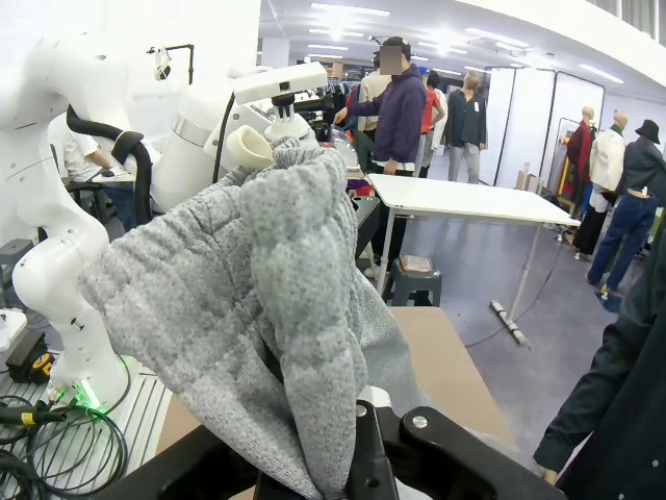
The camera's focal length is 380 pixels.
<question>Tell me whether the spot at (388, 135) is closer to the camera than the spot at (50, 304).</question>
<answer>no</answer>
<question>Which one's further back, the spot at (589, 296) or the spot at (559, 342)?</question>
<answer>spot at (589, 296)</answer>
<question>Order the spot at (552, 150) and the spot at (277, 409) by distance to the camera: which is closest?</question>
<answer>spot at (277, 409)</answer>
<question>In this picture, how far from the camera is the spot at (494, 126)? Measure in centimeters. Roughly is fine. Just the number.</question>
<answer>500</answer>
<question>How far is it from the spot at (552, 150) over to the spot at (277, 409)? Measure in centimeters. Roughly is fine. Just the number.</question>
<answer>498</answer>
